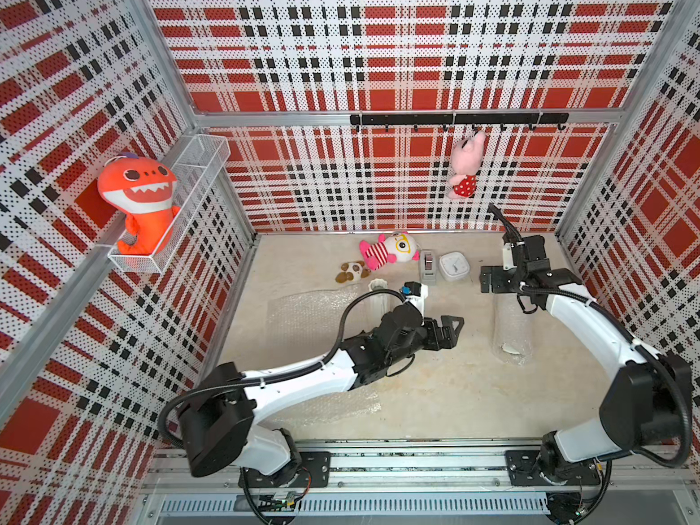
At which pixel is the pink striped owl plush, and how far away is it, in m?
(399, 247), 1.090 m
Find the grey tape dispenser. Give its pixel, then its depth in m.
(429, 258), 1.090 m
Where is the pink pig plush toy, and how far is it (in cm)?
(467, 155), 92.6 cm
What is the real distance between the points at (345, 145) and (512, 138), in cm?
50.6
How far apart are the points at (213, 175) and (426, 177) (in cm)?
63.8
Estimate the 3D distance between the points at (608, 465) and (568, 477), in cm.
10.2
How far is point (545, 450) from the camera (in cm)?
67.1
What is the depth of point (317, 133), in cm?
97.3
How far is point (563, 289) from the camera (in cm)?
58.0
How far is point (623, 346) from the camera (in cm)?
47.0
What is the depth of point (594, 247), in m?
1.087
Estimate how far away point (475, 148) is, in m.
0.923
